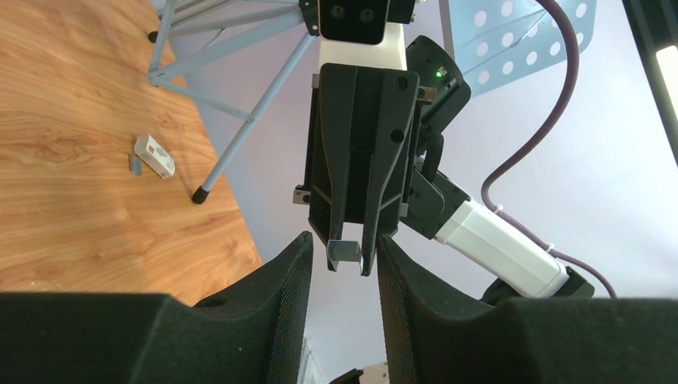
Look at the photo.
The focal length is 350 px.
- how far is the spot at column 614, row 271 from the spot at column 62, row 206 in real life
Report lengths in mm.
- 997 mm
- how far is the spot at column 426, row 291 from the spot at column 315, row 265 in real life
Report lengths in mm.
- 714 mm
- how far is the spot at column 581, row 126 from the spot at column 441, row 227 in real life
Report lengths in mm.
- 610 mm
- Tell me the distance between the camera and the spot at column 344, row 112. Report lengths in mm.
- 201 mm
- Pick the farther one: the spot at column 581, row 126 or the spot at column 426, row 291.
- the spot at column 581, row 126
